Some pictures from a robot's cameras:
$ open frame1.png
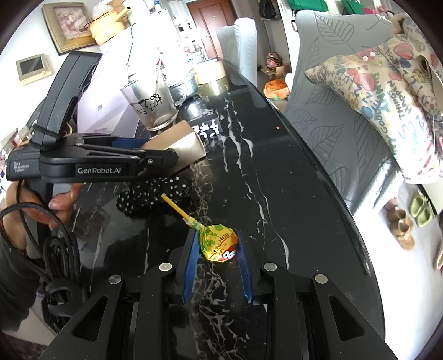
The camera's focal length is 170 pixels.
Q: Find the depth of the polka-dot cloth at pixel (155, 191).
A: 6.5 inches
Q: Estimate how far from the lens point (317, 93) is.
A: 11.9 inches
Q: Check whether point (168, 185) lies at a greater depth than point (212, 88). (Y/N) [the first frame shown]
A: N
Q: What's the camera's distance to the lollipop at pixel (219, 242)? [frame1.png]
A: 4.2 inches
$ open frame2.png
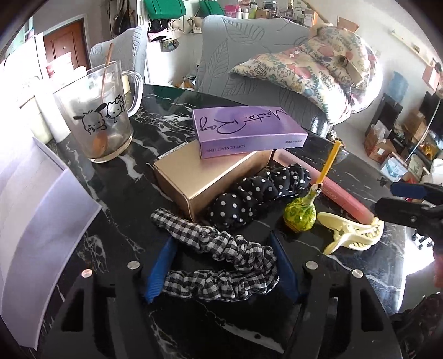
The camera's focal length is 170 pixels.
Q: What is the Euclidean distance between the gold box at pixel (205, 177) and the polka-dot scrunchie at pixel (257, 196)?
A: 1.6 inches
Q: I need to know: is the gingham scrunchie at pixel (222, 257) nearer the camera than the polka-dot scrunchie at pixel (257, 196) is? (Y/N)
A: Y
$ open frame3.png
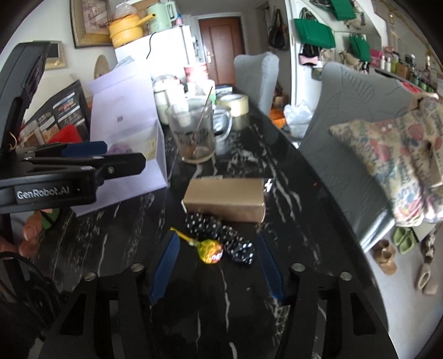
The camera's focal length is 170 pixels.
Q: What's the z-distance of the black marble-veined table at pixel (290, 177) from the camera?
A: 10.6 inches
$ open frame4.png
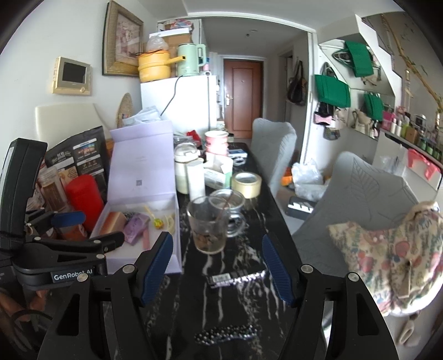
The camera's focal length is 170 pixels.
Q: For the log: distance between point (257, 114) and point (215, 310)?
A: 157.8 inches
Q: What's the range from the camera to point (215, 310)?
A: 9.9 inches
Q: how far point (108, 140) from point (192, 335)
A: 31.3 inches
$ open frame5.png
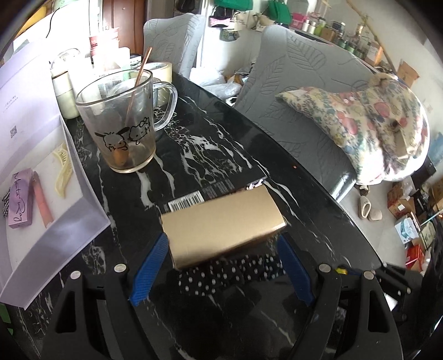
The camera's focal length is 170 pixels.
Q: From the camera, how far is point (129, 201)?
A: 6.8 inches
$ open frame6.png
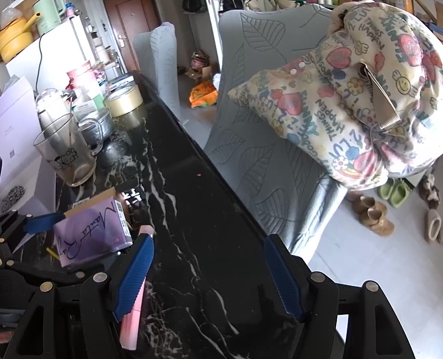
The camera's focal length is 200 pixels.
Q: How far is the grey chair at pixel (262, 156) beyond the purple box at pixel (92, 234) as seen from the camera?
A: 9.2 inches
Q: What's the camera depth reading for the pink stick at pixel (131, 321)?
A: 5.1 inches
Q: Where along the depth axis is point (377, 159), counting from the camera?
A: 7.2 inches
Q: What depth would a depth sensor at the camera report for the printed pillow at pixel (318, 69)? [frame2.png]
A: 9.4 inches
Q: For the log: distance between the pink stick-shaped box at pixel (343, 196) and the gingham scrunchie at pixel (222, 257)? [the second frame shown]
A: 5.1 inches
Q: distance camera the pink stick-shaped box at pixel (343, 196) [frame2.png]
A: 5.4 inches
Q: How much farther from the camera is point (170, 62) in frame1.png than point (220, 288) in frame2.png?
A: 13.5 inches
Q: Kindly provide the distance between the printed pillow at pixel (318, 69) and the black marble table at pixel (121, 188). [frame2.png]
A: 15.3 inches
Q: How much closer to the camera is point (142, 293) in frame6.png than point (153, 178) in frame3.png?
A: 4.7 inches
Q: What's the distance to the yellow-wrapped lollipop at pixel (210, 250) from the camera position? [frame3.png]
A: 6.8 inches
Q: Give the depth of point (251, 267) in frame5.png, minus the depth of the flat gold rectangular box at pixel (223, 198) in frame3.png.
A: -2.8 inches
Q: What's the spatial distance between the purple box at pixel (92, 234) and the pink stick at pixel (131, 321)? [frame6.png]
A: 3.5 inches
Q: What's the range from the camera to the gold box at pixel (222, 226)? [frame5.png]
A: 5.2 inches
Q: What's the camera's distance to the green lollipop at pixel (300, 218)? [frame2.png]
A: 4.4 inches
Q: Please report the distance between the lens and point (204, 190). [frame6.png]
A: 9.5 inches
